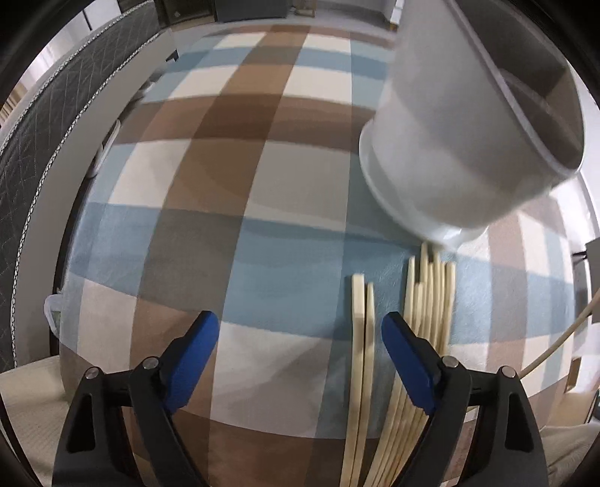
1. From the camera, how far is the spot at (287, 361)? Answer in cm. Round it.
12
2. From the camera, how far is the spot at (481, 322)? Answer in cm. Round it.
13
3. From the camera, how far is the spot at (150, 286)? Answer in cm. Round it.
13
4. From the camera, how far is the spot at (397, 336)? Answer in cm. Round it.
10
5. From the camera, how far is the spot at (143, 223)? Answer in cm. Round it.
14
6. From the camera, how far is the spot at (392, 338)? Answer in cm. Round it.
10
